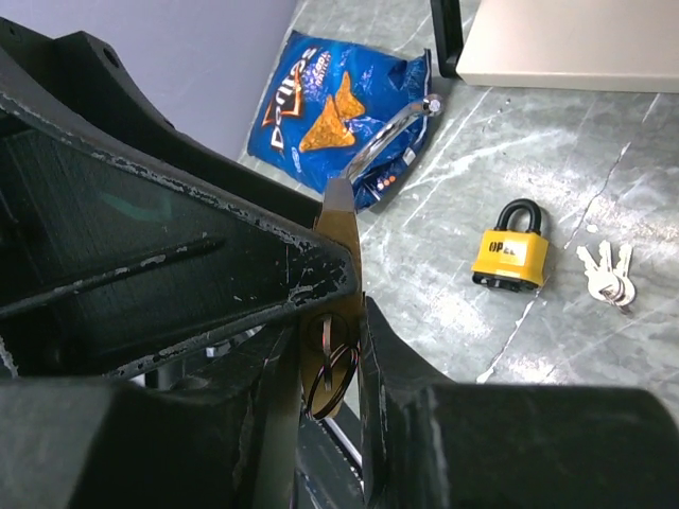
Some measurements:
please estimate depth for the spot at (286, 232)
0.103 m

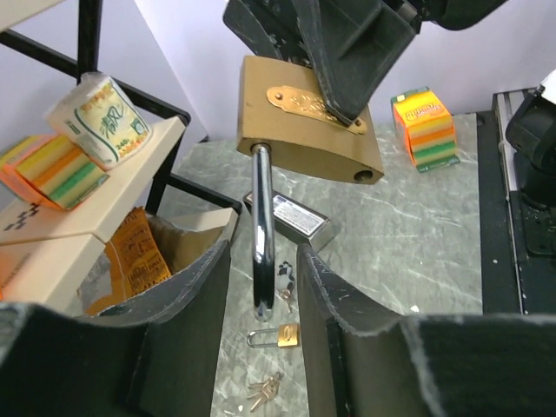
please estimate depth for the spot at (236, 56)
0.772 m

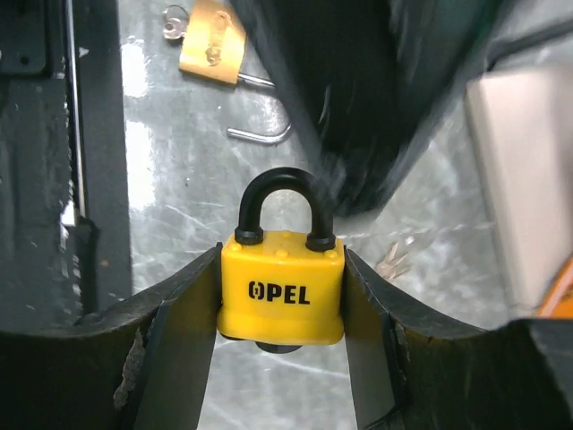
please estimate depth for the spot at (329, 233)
0.127 m

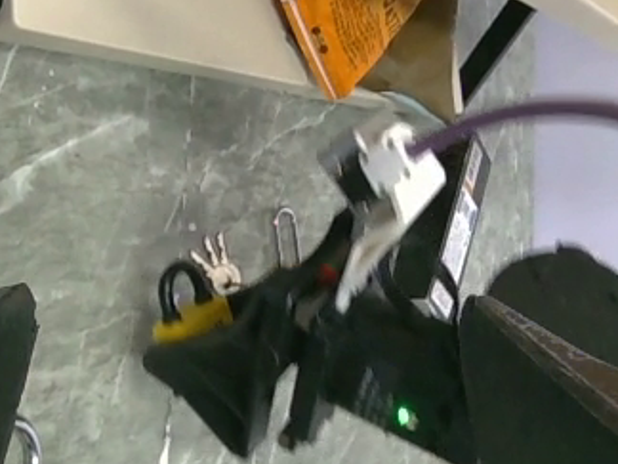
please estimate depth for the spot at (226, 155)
0.487 m

